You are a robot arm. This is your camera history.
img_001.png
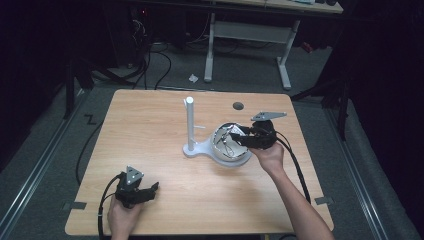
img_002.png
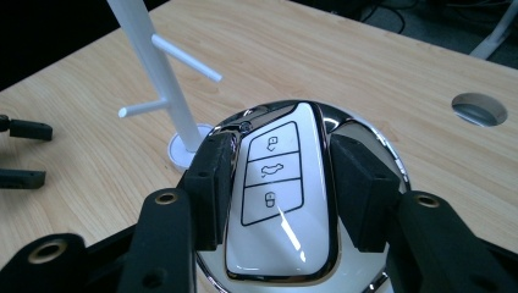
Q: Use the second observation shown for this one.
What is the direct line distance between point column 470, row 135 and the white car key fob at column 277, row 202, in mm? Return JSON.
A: {"estimate_mm": 265}
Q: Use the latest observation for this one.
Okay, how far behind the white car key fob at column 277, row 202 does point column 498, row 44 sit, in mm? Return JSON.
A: {"estimate_mm": 1111}
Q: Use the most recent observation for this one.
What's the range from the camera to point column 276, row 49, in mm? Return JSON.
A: {"estimate_mm": 383}
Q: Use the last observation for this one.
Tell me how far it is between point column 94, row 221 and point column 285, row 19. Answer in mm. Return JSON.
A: {"estimate_mm": 382}
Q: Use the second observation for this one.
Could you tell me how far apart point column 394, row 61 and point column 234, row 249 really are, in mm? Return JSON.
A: {"estimate_mm": 339}
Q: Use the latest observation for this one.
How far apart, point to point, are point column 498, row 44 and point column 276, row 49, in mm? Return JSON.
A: {"estimate_mm": 1385}
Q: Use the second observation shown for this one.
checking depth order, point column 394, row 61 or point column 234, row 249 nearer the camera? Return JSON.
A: {"estimate": "point column 234, row 249"}
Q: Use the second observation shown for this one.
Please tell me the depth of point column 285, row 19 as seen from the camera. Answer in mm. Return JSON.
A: {"estimate_mm": 426}
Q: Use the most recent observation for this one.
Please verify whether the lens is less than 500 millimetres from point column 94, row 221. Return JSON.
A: {"estimate": true}
